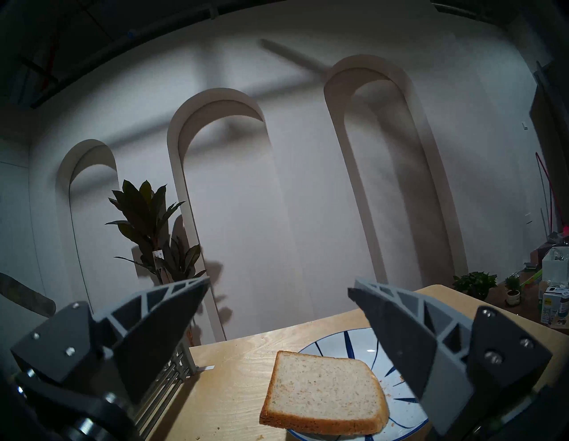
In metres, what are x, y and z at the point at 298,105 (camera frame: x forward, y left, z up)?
(1.611, -0.128, 0.889)

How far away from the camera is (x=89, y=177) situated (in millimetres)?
1822

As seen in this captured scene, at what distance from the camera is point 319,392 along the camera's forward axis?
0.700 feet

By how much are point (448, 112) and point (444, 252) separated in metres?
1.20

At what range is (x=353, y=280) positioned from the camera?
1564 millimetres

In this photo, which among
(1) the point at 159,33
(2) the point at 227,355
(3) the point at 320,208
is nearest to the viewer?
(2) the point at 227,355

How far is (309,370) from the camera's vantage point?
9.94 inches

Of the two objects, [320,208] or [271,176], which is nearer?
[320,208]

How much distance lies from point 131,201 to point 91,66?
5.993ft

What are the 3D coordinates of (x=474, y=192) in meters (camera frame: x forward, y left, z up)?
(1.542, -1.570, 0.235)

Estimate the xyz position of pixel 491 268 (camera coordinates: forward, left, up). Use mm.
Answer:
(1515, -1759, -393)

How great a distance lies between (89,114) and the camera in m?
1.65

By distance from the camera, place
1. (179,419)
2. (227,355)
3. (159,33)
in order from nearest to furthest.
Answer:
(179,419) < (227,355) < (159,33)

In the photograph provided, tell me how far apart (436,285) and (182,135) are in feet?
6.68

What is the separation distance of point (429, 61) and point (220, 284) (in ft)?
8.85

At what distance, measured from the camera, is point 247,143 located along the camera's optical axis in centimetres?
180.0

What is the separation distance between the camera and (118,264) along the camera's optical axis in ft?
5.85

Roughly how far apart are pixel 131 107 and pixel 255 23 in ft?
4.30

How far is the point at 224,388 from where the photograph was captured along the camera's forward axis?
30.9cm

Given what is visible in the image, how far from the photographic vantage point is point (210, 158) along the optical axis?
180.5 cm

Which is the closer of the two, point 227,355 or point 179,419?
point 179,419

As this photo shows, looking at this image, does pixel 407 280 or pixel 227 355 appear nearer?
pixel 227 355

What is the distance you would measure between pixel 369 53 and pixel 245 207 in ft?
5.52
